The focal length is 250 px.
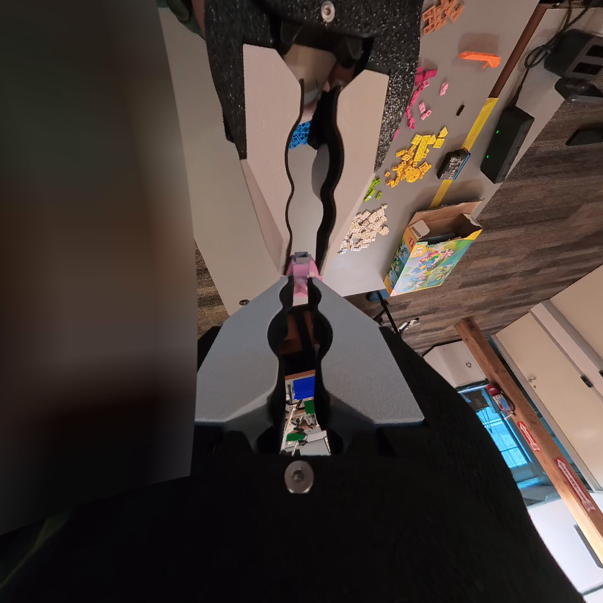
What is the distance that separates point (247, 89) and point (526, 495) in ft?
20.292

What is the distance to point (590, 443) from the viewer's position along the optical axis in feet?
11.381

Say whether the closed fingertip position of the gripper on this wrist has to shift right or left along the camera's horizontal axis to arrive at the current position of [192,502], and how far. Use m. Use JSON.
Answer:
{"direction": "left", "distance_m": 0.020}

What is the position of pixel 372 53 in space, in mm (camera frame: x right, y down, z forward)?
(31, -109, 112)

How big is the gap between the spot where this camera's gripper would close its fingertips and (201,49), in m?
0.367

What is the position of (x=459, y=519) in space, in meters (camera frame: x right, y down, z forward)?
(0.028, 0.038, 0.044)

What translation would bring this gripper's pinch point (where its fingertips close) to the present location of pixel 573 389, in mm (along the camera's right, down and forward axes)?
(3802, 1251, 3389)

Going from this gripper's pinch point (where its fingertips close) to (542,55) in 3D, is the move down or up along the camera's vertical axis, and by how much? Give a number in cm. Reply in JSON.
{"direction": "up", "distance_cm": 38.1}

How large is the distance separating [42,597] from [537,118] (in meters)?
0.800

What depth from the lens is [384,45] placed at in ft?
0.366

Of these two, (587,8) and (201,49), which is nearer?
(201,49)

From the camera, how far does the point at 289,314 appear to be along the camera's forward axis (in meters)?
2.178

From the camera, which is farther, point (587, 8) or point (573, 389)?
point (573, 389)

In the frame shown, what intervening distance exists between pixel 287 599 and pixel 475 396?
20.588 feet

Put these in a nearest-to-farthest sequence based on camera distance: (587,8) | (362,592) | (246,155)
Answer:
(362,592) < (246,155) < (587,8)

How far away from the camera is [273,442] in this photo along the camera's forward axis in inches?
72.41

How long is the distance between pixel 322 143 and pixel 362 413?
153 millimetres

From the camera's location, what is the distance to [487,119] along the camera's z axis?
18.90 inches

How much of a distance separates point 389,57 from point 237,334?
139 millimetres

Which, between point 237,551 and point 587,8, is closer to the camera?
point 237,551

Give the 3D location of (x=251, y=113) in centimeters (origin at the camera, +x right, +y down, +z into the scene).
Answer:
(-2.2, -8.2, 11.0)

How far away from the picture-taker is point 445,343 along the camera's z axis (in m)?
4.404

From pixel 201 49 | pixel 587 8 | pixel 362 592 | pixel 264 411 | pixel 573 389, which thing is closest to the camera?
pixel 362 592

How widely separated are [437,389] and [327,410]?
0.104 feet

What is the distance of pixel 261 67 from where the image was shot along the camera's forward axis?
0.344ft

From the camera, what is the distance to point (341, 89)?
11.5cm

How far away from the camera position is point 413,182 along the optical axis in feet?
1.851
